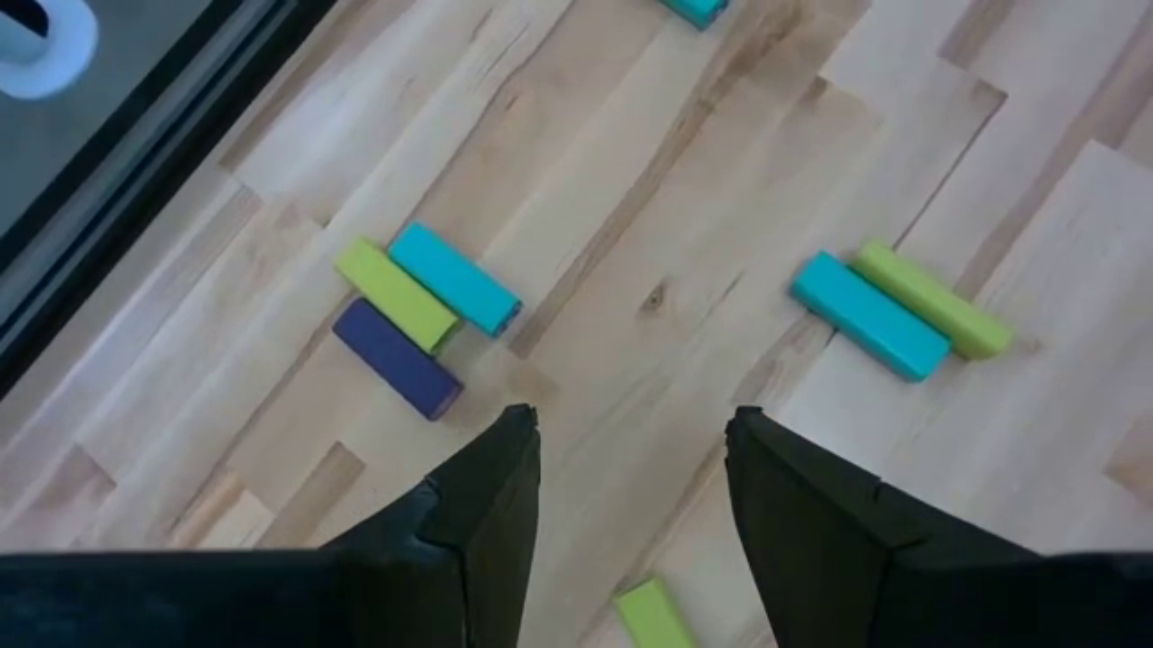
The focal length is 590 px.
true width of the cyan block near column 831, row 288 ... 1in
